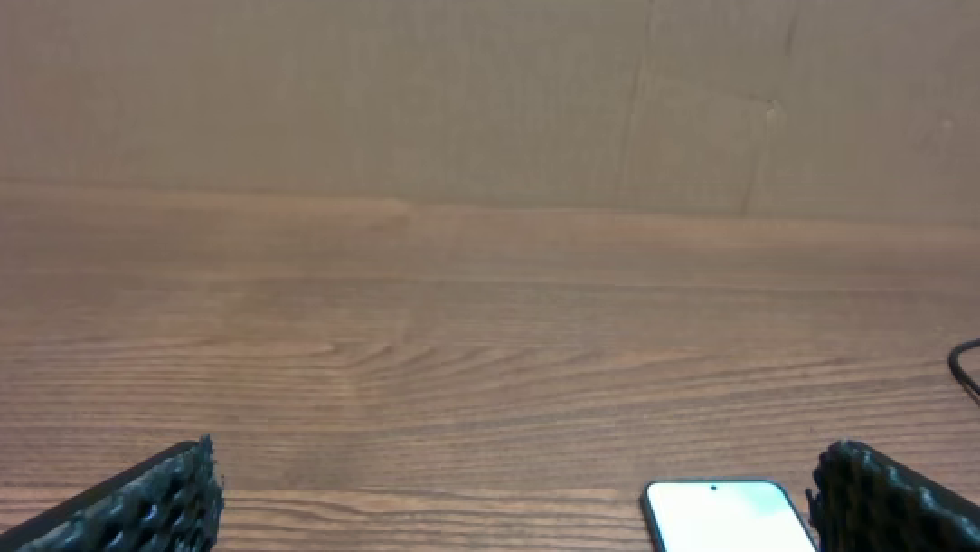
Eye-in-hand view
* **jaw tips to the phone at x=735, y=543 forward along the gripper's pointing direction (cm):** 11.9
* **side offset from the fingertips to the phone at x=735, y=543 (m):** 0.111 right
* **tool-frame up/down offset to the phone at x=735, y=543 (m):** 0.165 down
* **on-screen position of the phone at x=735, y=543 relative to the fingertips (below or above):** below
